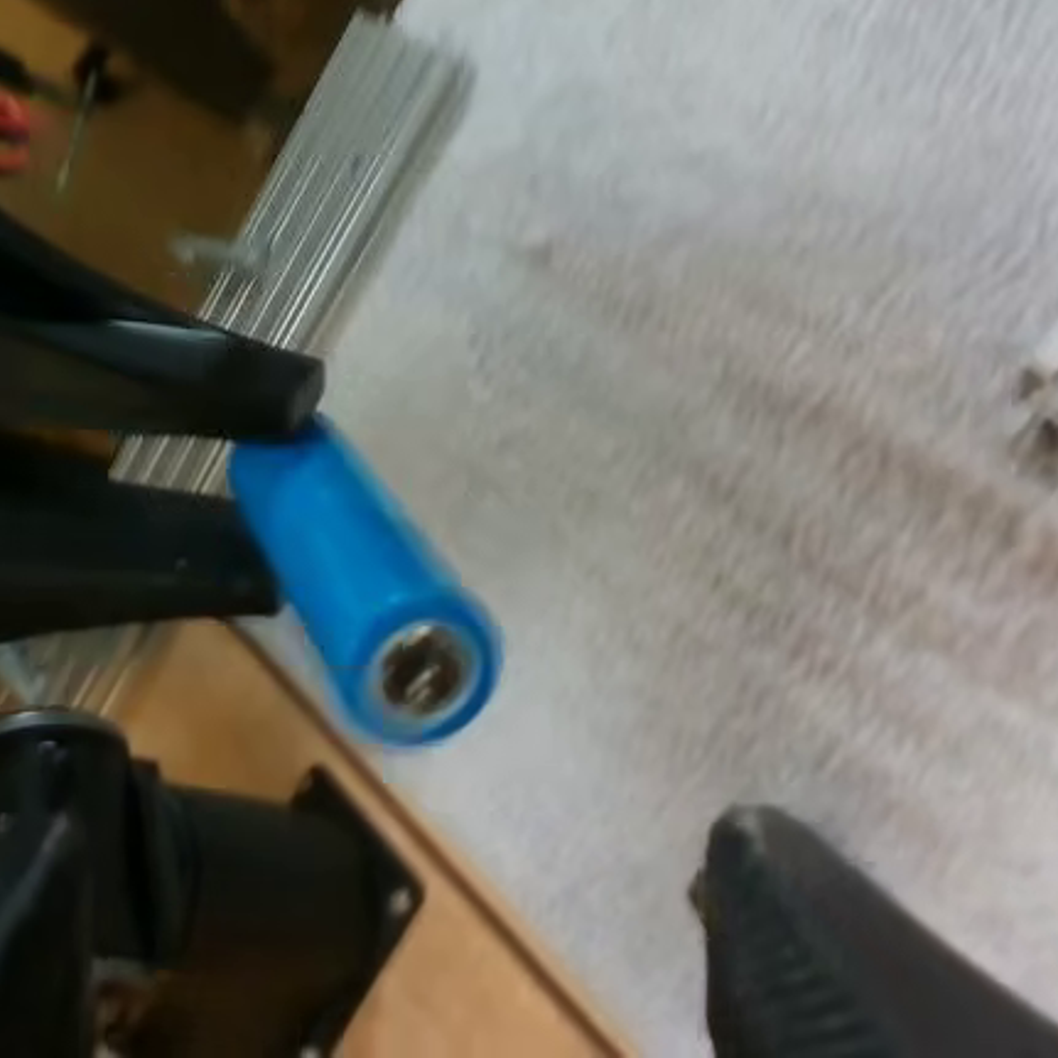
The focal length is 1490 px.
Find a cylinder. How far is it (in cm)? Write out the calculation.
Location: (366, 580)
Opposite edges: (298, 614), (431, 545)
Span in the image = sqrt((431 - 298)^2 + (614 - 545)^2) = 150 px
Physical span ≈ 1.8 cm
Distance = focal length * physical span / span in the image = 1490 * 1.8 / 150 = 17.9 cm
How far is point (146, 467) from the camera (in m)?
0.699
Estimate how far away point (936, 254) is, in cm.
45.1
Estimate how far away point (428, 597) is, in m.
0.158
